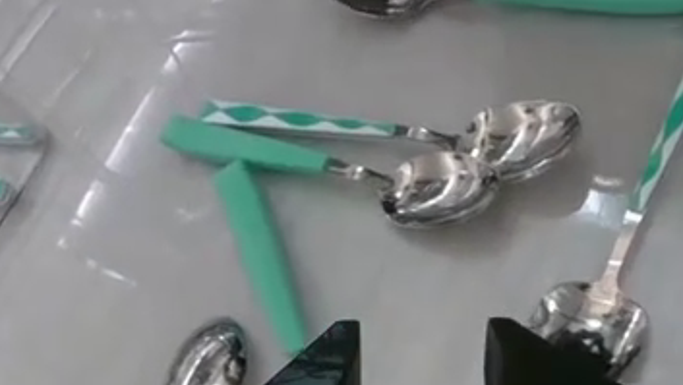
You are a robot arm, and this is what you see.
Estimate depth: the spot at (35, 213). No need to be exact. Looks like 0.38 m.
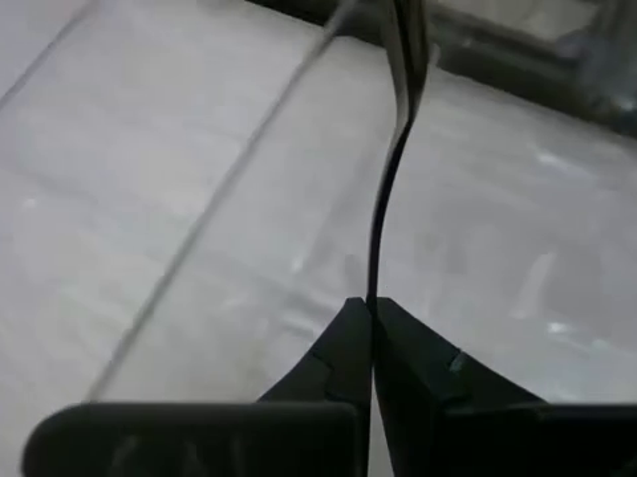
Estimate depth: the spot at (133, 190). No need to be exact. Looks like 0.19 m.
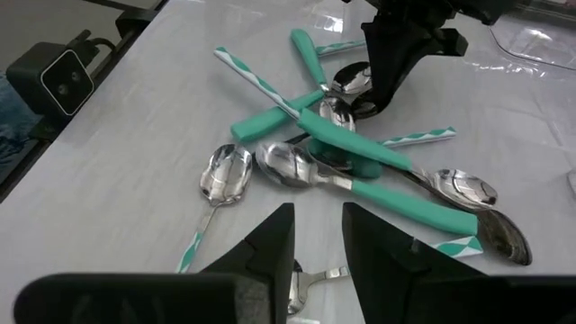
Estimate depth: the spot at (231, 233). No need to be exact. Looks like 0.21 m.
